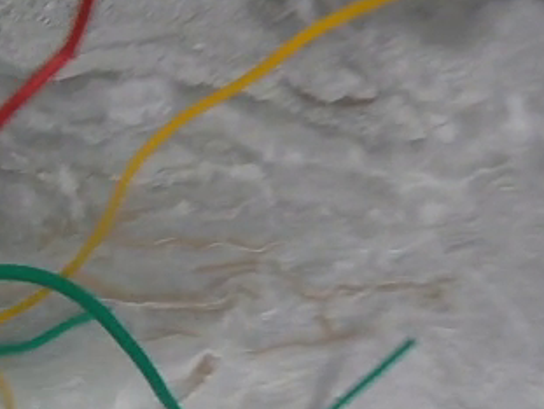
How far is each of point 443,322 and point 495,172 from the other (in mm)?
74

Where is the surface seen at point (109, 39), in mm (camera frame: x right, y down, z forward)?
(-52, -53, 231)

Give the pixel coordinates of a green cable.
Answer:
[341,402]

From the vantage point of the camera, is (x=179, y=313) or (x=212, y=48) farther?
(x=212, y=48)

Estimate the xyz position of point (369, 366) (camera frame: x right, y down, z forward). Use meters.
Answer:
(0.035, 0.057, 0.238)

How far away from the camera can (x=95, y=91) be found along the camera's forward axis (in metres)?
0.22

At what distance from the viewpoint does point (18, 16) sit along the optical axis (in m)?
0.22

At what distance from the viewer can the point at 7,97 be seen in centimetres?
21.2

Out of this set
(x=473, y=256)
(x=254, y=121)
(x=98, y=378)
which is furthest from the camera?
(x=473, y=256)

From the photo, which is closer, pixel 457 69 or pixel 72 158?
pixel 72 158

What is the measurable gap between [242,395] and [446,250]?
4.06 inches

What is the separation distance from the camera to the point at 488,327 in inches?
10.48

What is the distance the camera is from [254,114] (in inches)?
9.72

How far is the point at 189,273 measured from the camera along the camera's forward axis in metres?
0.22

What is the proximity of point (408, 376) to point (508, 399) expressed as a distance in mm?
49

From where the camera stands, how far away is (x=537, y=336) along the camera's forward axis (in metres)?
0.28

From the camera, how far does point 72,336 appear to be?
20.0cm
